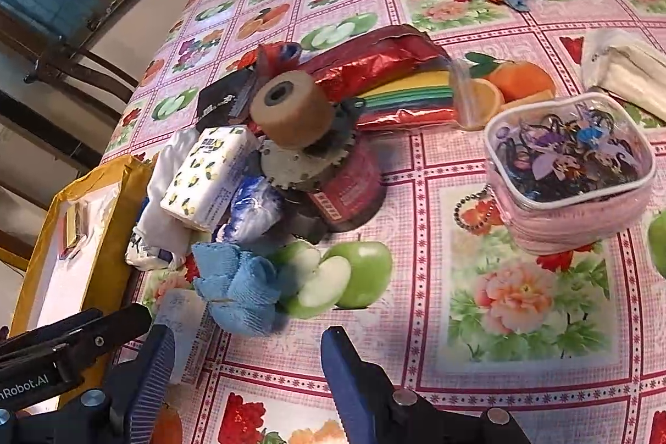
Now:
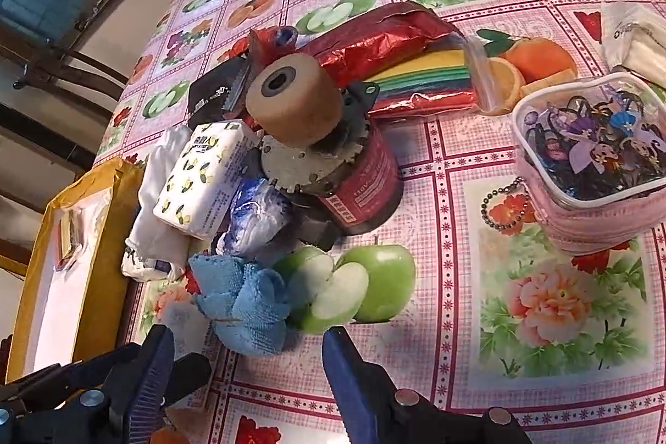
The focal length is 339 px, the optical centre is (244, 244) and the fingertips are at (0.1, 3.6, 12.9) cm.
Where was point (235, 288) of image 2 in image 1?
[232, 272]
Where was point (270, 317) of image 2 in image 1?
[261, 299]
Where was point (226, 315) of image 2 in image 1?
[221, 296]
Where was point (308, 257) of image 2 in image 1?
[298, 251]
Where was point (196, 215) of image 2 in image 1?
[200, 208]
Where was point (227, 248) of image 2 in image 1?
[227, 237]
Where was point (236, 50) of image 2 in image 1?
[244, 62]
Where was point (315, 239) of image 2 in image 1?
[304, 233]
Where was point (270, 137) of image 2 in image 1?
[270, 141]
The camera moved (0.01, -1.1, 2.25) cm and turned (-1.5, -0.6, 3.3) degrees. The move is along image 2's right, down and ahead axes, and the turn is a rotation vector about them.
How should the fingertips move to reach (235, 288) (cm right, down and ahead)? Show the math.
Match in image 1: (232, 272)
Lens distortion: small
With the camera's turn undone = (232, 272) rotated by (1.5, 0.6, -3.3) degrees = (237, 264)
Parallax in y = 264 - 288 = -24 px
Pixels from centre = 264 - 244 = 20 px
Depth = (focal length * move down - pixels from centre * move ahead) / parallax = (339 * (-1.1) - 20 * 2.25) / (-24) = (-372.9 - 45) / (-24) = -417.9 / (-24) = 17.4 cm
Right of the camera = (x - centre x) * depth / focal length = (235 - 244) * 17.4 / 339 = -0.5 cm
Down from the camera = (y - centre y) * depth / focal length = (288 - 244) * 17.4 / 339 = 2.3 cm
Offset = (right, down, depth) - fingertips = (-0.5, 2.3, 17.4) - (0.1, 3.6, 12.9) = (-0.6, -1.3, 4.5) cm
Between the fingers? no
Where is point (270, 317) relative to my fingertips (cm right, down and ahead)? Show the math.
Match in image 1: (261, 299)
Lens distortion: small
With the camera's turn undone = (261, 299) rotated by (1.5, 0.6, -3.3) degrees = (267, 289)
Parallax in y = 289 - 317 = -28 px
Pixels from centre = 289 - 244 = 45 px
Depth = (focal length * move down - pixels from centre * move ahead) / parallax = (339 * (-1.1) - 45 * 2.25) / (-28) = (-372.9 - 101.25) / (-28) = -474.15 / (-28) = 16.9 cm
Right of the camera = (x - centre x) * depth / focal length = (270 - 244) * 16.9 / 339 = 1.3 cm
Down from the camera = (y - centre y) * depth / focal length = (317 - 244) * 16.9 / 339 = 3.6 cm
Offset = (right, down, depth) - fingertips = (1.3, 3.6, 16.9) - (0.1, 3.6, 12.9) = (1.2, 0.0, 4.0) cm
Between the fingers? no
